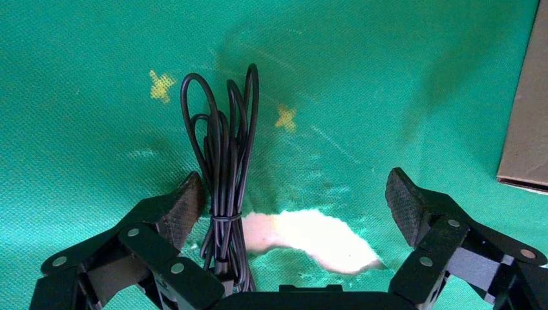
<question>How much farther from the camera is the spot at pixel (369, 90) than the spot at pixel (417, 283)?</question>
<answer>10.1cm</answer>
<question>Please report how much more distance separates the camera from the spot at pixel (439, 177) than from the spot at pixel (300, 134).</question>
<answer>2.6cm</answer>
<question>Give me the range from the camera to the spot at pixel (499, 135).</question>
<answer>20.1cm</answer>
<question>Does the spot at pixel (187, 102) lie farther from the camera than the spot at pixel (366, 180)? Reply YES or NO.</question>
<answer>NO</answer>
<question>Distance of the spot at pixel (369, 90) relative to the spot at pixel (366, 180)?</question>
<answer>5.6cm</answer>
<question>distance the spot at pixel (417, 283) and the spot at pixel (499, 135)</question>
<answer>18.6cm</answer>
